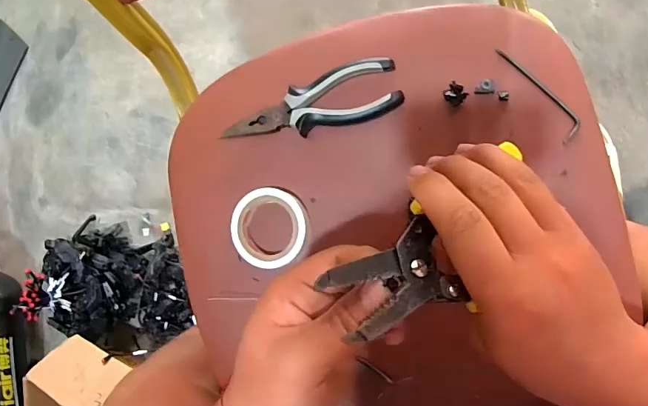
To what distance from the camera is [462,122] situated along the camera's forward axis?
1.147ft

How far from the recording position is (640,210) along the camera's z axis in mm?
688

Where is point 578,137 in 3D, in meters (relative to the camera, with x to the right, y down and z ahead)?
(0.205, -0.050, 0.324)

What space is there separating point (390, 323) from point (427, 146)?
19.5cm

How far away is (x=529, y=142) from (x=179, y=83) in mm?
360

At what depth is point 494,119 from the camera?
34.4 centimetres

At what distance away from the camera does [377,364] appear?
358mm

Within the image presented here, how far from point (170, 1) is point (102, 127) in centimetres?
33.6

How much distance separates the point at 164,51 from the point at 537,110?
1.204 ft

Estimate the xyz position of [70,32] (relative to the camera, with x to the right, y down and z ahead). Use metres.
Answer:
(-0.700, -0.419, 1.020)

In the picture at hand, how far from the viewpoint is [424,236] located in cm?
22.3

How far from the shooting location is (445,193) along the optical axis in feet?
0.697

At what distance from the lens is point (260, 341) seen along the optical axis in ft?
0.727

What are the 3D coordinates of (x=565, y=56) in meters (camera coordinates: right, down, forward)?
(0.201, -0.122, 0.329)

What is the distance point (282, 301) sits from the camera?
0.769 ft

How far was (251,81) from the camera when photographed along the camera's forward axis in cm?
38.9
